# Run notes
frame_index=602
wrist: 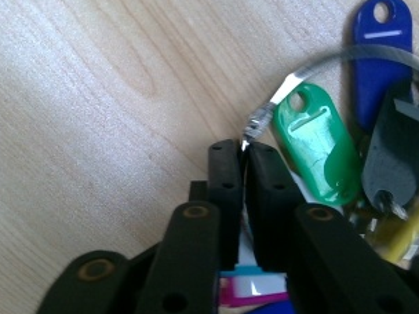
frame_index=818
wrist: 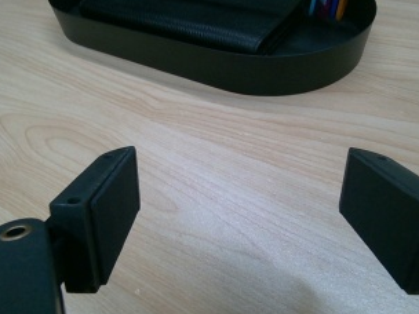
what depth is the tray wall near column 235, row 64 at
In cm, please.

18.8

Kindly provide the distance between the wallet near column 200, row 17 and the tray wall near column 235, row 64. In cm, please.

7.5

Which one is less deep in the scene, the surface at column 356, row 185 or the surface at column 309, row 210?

surface at column 356, row 185

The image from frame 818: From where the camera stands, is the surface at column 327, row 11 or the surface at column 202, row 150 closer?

surface at column 202, row 150

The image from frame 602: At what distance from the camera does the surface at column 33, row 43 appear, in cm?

9.7

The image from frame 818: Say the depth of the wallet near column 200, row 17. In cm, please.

23.7

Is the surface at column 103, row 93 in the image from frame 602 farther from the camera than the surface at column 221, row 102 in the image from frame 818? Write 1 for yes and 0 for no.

0

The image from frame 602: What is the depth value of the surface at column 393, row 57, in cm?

10.1

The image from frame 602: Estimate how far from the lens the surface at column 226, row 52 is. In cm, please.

10.1

